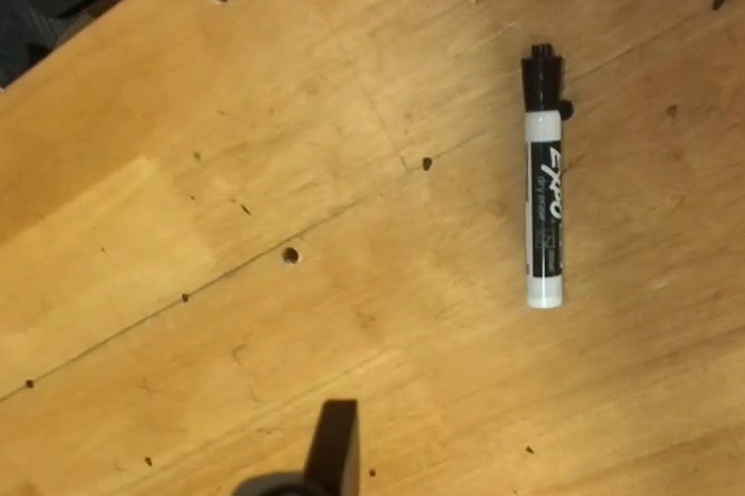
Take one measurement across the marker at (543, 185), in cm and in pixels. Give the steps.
Real span ≈ 12.1 cm
Edges: (541, 45), (545, 308)
Apparent span = √((545 − 541)² + (308 − 45)²) = 263 px
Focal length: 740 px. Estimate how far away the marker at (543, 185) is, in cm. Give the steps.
Distance = focal length × real span / apparent span = 740 × 12.1 / 263 = 34.0 cm
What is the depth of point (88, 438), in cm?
46.6
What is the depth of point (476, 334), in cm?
39.4
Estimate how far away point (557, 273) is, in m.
0.359
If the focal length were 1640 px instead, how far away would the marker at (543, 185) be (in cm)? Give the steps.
Distance = focal length × real span / apparent span = 1640 × 12.1 / 263 = 75.5 cm
